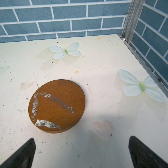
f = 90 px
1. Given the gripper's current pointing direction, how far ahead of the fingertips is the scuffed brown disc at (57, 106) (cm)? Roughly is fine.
Approximately 9 centimetres.
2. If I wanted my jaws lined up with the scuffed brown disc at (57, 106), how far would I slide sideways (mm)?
Approximately 44 millimetres left.
